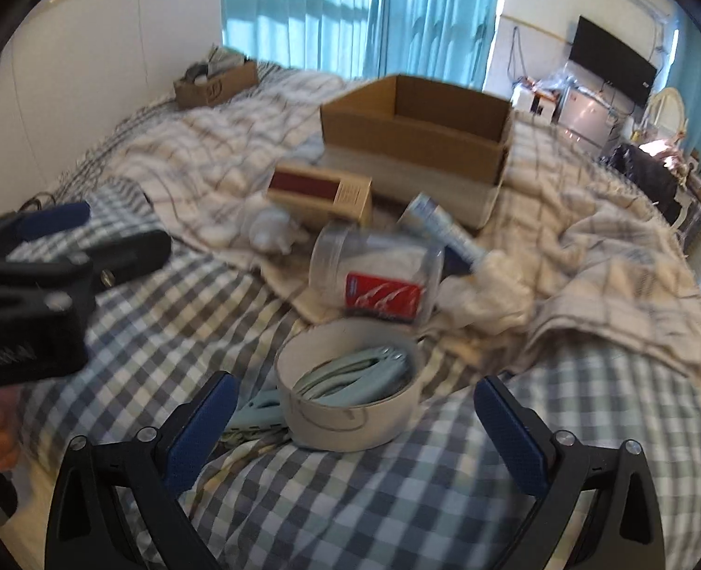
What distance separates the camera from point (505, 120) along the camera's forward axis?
318 millimetres

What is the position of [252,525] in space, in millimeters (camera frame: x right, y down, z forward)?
(-46, 110, 91)

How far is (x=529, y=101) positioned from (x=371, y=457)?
202.0cm

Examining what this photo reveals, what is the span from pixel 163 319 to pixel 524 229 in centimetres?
36.6

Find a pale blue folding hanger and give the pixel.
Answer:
(352, 373)

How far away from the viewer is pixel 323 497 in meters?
0.100

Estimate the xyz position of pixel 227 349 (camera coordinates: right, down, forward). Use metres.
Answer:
(-0.087, 0.045, 0.188)

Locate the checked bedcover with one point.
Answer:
(357, 505)

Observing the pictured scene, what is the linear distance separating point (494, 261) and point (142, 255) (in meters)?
0.187

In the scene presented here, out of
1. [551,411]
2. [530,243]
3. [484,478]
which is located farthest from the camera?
[530,243]

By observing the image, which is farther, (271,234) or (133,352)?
(271,234)

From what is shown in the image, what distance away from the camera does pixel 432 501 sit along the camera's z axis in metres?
0.083

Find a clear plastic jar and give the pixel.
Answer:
[380, 275]

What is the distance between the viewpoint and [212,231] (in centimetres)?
27.4

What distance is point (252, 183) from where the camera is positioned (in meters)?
0.340

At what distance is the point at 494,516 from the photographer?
0.218 ft

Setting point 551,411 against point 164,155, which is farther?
point 164,155

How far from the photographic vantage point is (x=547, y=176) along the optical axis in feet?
1.164

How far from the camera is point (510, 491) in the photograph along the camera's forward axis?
0.238 ft

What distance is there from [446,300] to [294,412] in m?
0.117

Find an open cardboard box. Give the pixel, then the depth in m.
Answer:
(415, 133), 0.220 m
